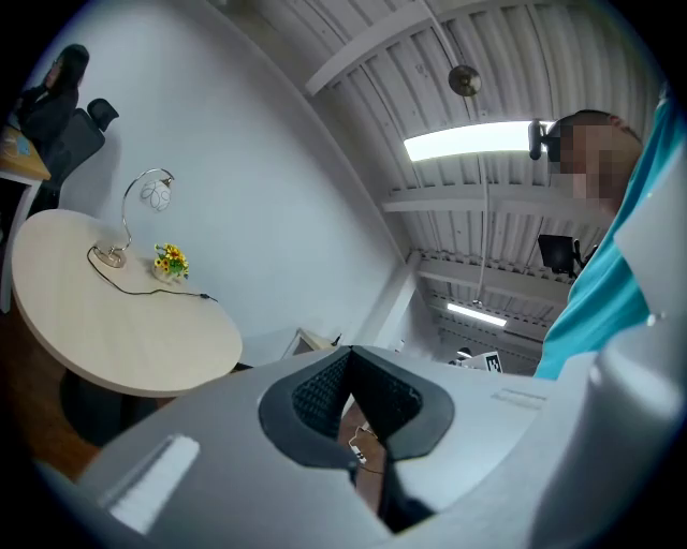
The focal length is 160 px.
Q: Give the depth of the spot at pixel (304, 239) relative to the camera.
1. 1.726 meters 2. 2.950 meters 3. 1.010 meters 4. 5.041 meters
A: 1
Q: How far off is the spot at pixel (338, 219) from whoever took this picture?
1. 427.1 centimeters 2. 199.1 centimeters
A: 2
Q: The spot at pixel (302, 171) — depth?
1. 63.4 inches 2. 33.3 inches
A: 1
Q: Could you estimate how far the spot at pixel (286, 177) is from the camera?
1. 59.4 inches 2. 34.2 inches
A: 1
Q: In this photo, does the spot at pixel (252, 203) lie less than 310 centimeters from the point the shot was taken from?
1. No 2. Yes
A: 2
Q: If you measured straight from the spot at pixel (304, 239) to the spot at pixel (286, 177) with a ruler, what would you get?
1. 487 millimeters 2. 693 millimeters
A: 2
